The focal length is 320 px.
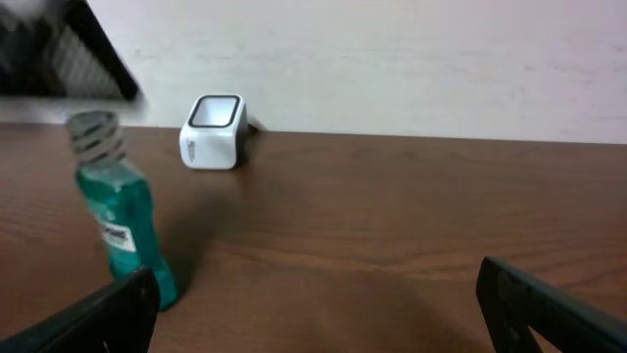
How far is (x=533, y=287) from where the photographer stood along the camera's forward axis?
7.3 centimetres

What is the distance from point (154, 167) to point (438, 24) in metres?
0.503

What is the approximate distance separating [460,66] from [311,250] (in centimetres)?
40.1

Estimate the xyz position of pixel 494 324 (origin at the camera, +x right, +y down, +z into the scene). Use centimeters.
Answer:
(5.1, 4.2, 8.8)

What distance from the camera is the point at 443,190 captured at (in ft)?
1.422

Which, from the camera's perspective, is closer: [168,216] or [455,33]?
[168,216]

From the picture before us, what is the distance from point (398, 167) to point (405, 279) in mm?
222

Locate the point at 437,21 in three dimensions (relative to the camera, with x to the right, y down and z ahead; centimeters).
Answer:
(19.8, -24.0, 49.3)

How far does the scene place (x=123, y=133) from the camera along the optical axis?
63.0 cm

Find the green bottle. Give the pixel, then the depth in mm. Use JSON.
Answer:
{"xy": [123, 230], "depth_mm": 236}

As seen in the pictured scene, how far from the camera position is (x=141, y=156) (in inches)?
21.36

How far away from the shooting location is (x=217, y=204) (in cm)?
41.8

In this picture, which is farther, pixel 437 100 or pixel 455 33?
pixel 437 100

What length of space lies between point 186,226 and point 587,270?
0.427 m

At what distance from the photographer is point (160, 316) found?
0.276 m

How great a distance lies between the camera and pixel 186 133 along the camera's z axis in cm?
47.5

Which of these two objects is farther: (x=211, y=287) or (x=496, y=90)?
(x=496, y=90)

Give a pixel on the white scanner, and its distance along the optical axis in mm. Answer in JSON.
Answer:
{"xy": [213, 132], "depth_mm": 472}

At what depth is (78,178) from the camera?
0.752ft
